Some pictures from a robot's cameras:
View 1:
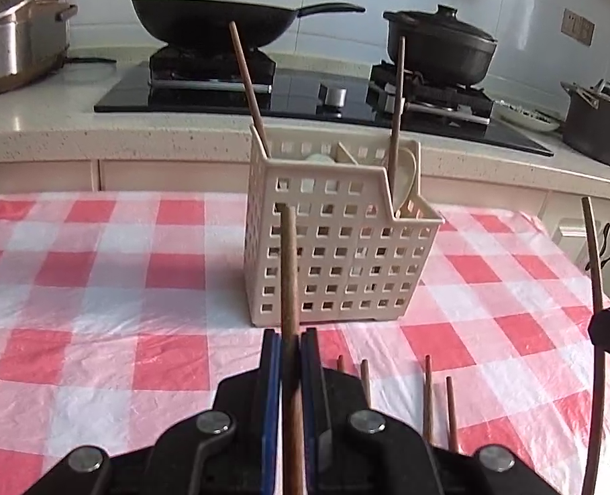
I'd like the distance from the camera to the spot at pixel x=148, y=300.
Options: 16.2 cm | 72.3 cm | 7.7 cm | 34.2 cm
34.2 cm
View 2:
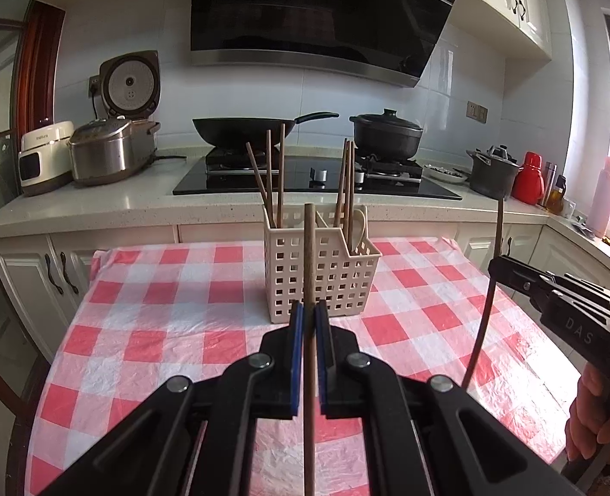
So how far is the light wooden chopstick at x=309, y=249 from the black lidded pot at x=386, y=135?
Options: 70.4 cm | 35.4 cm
70.4 cm
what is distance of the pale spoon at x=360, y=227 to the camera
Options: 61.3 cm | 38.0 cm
38.0 cm
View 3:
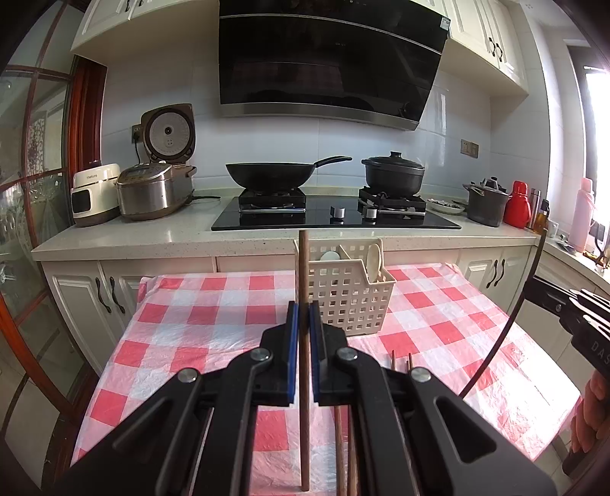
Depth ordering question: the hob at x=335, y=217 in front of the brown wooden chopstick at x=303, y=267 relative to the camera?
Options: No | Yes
No
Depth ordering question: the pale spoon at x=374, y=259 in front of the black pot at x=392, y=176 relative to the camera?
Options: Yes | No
Yes
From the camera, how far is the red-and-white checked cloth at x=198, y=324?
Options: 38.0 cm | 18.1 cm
38.0 cm
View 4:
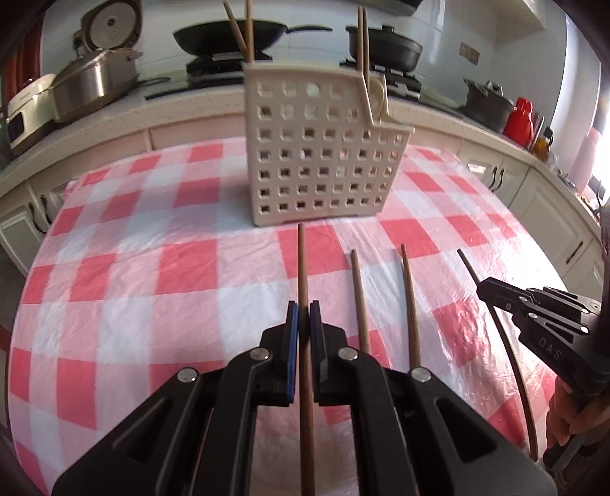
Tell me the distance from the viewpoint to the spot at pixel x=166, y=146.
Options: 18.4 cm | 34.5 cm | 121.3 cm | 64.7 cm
34.5 cm
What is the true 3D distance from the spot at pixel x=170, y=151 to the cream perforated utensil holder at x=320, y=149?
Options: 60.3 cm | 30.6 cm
30.6 cm
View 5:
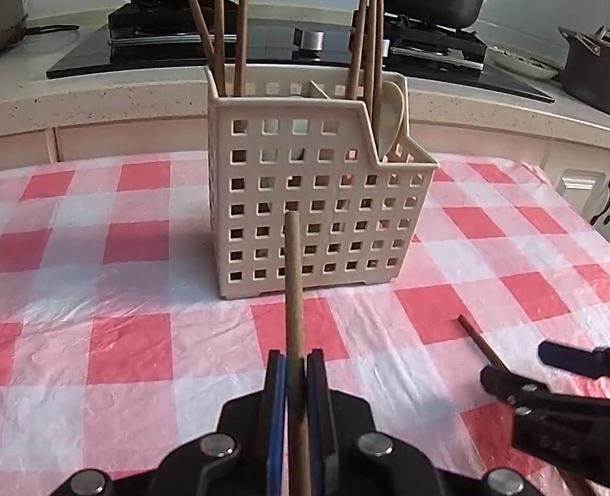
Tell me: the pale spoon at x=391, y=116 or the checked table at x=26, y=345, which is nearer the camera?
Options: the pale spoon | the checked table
the checked table
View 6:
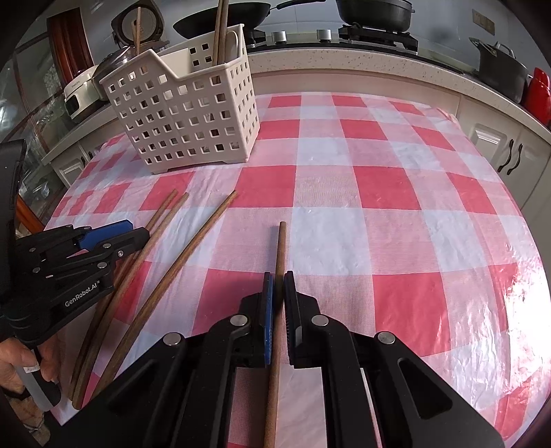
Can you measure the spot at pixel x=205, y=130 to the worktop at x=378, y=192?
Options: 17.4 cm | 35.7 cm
17.4 cm
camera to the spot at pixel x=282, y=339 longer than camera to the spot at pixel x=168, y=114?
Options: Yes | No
No
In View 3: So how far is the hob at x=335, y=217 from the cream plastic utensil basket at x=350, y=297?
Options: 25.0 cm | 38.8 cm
38.8 cm
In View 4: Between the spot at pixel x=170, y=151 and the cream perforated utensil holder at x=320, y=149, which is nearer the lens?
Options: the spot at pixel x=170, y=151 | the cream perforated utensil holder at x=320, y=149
the cream perforated utensil holder at x=320, y=149
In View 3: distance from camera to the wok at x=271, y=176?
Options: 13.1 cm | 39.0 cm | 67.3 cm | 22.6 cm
67.3 cm
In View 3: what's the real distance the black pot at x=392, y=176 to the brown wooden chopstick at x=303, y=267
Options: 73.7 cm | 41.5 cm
73.7 cm
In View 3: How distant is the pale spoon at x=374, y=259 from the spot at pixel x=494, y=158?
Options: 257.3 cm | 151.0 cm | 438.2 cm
151.0 cm
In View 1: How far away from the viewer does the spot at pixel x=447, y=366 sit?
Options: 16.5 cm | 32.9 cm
32.9 cm
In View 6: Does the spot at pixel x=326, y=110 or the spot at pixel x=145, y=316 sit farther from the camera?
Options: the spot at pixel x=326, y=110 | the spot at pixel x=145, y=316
the spot at pixel x=326, y=110
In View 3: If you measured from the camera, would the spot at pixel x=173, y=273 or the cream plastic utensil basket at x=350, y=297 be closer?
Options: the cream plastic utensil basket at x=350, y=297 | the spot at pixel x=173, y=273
the cream plastic utensil basket at x=350, y=297
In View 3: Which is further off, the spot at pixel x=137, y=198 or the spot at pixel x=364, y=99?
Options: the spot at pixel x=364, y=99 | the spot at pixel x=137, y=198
the spot at pixel x=364, y=99
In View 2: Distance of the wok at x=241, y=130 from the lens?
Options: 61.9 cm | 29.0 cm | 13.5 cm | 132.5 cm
61.9 cm
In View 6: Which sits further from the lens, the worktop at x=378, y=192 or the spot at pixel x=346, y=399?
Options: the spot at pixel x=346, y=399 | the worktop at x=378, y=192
the worktop at x=378, y=192
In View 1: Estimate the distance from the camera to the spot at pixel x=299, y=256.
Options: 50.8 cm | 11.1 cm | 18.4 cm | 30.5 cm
30.5 cm
